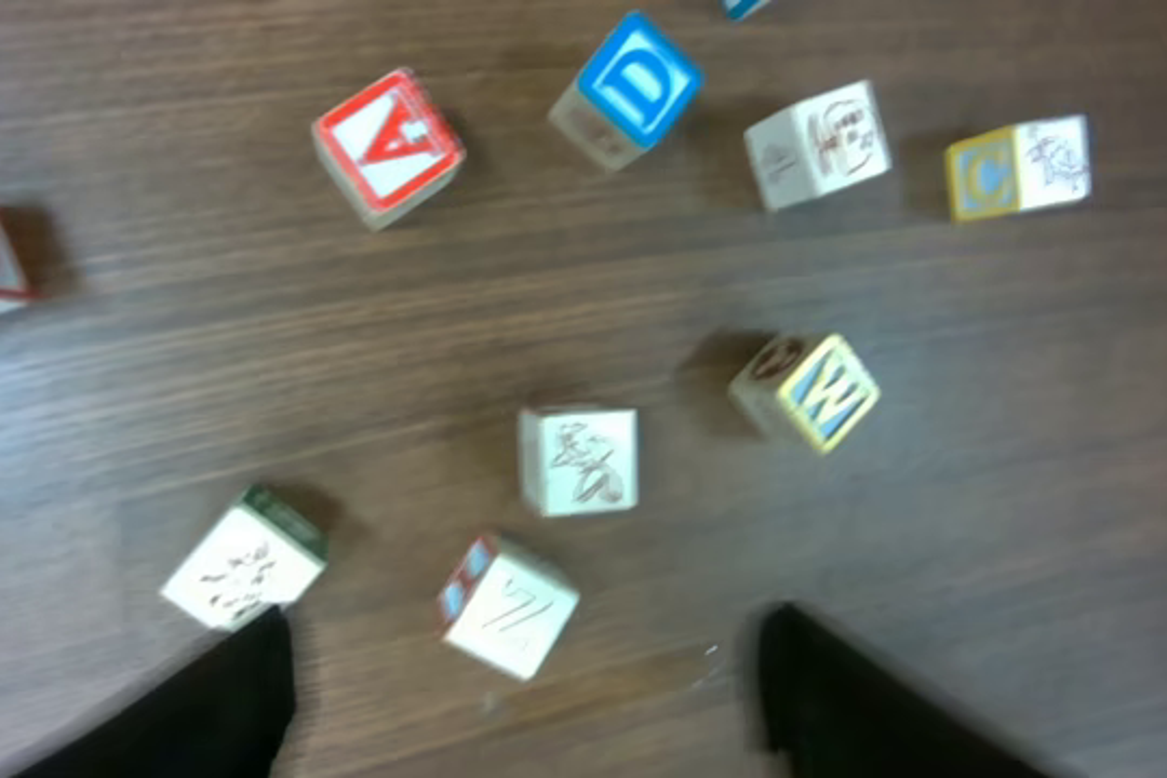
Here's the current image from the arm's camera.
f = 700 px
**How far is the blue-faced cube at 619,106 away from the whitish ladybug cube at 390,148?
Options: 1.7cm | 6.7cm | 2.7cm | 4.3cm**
6.7cm

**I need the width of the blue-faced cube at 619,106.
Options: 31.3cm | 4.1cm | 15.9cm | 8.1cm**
4.1cm

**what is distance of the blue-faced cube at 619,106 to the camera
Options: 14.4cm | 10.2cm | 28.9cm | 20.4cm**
20.4cm

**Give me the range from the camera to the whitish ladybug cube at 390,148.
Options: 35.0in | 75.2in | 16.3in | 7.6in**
7.6in

